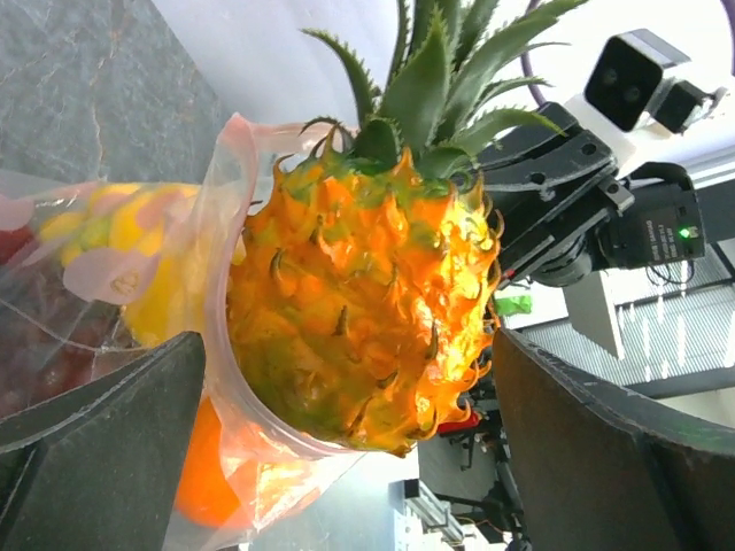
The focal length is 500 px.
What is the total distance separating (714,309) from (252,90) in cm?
493.5

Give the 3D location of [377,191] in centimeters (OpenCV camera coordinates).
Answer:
(0.3, -2.9, 17.2)

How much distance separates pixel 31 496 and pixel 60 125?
1.158 feet

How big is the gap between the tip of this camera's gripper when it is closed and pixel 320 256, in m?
0.04

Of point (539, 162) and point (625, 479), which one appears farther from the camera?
point (539, 162)

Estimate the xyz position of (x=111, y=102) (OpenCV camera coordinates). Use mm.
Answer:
(-210, -142, 399)

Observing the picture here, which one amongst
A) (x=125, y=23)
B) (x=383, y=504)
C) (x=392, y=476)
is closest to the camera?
(x=125, y=23)

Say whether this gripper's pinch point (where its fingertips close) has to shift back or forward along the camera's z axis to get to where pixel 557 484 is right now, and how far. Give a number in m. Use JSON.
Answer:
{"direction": "back", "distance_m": 0.048}

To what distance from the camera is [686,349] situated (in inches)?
173.28

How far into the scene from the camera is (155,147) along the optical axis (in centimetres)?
43.6

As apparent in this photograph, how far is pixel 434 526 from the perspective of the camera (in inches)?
33.36

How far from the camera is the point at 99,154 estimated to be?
0.37 metres

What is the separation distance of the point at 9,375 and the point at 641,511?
27.5cm

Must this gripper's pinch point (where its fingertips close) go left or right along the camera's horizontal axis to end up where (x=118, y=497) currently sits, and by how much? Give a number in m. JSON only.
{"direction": "left", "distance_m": 0.040}

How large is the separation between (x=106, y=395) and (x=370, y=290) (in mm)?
93

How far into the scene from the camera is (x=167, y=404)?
114mm

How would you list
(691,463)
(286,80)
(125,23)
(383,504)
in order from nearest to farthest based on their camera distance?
(691,463)
(125,23)
(286,80)
(383,504)

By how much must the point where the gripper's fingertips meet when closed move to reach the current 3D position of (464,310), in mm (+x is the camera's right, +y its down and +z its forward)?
(39, -7, 20)

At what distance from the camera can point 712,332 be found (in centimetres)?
434.1

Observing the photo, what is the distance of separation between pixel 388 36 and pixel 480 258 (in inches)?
18.28

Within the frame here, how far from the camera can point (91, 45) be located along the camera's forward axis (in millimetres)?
394

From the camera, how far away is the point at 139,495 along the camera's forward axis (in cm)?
10.0

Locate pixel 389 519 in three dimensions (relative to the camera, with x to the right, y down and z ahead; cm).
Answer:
(3.1, 34.6, 70.1)

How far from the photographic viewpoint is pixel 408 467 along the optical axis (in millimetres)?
834

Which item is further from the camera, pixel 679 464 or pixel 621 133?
pixel 621 133

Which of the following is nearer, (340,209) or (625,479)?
(625,479)

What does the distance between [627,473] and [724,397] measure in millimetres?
5220
